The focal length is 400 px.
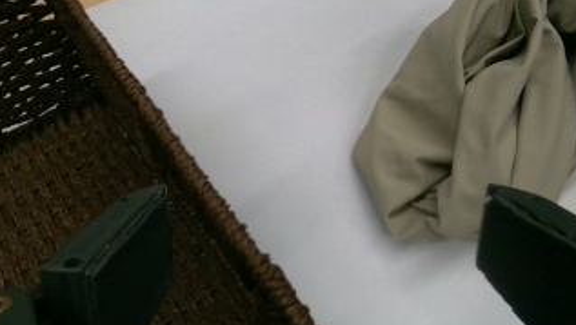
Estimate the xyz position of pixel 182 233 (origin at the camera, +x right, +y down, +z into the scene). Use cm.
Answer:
(-6.6, 4.5, 24.5)

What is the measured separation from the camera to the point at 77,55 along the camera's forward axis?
0.27m

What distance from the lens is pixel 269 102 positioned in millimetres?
318

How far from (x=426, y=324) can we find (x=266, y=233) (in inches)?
4.34

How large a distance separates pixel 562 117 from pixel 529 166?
3.8 centimetres

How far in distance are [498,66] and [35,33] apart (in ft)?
0.94

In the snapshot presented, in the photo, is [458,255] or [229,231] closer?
[229,231]

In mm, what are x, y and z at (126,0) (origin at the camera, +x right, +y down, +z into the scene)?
(-156, -156, 385)

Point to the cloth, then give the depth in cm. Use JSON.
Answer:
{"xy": [506, 102], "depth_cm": 22.4}

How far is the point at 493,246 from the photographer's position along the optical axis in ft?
0.29

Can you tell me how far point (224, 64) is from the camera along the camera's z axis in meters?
0.34

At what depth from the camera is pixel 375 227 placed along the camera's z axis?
25.9cm

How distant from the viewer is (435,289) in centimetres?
23.7

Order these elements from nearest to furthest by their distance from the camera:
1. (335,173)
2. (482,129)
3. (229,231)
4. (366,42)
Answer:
(229,231) → (482,129) → (335,173) → (366,42)

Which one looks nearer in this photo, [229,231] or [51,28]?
[229,231]

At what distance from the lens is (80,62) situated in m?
0.28

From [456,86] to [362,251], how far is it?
0.12 meters

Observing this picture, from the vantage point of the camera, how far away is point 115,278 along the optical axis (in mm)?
68
